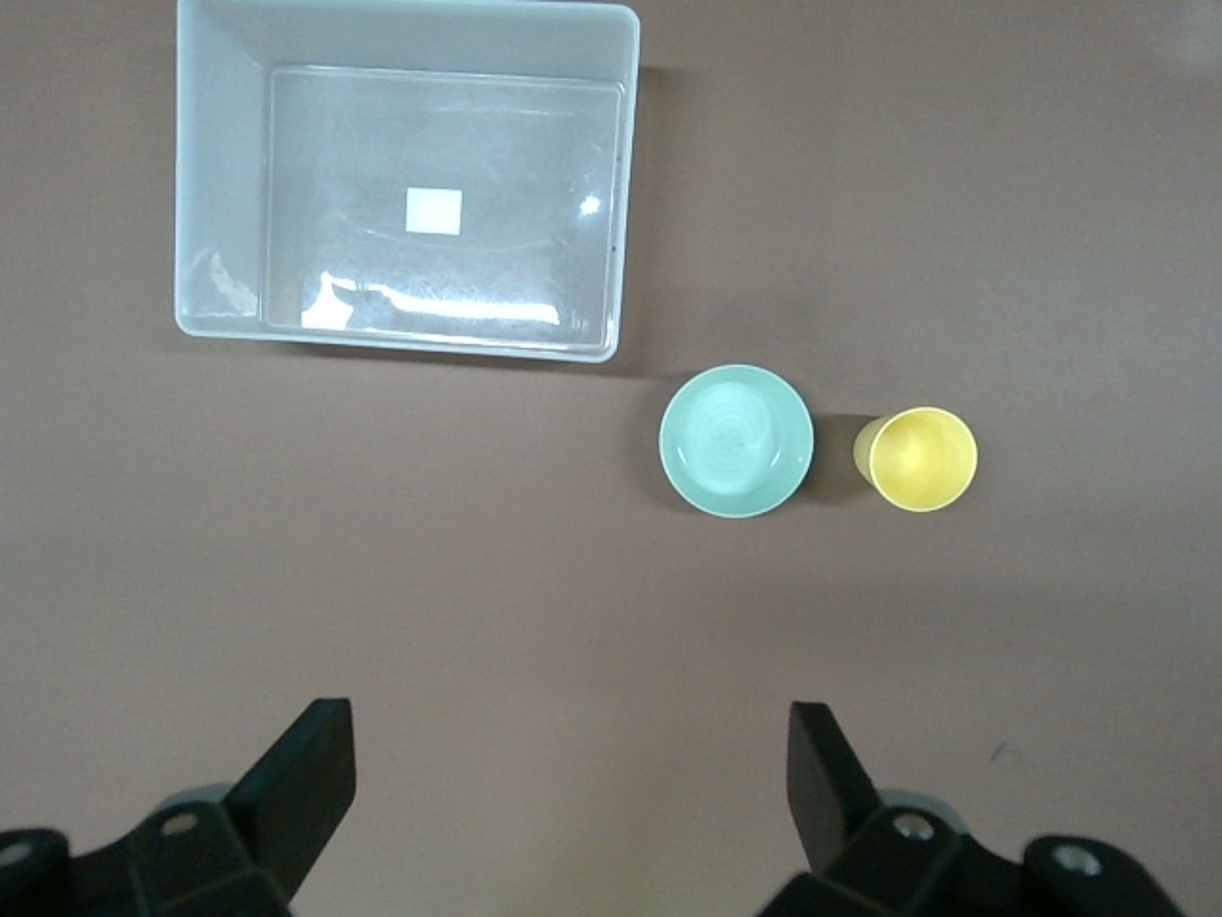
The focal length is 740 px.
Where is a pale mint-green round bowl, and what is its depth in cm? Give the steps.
Location: (736, 440)
Endpoints: (659, 441), (814, 441)
Apparent size = 814 - 659 = 155 px
True size ~ 12.2 cm
Depth = focal length * true size / apparent size = 740 * 12.2 / 155 = 58.2 cm
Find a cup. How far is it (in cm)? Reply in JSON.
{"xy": [913, 453], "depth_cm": 60.1}
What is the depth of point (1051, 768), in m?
0.64
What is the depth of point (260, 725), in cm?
66.3
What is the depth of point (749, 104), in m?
0.59
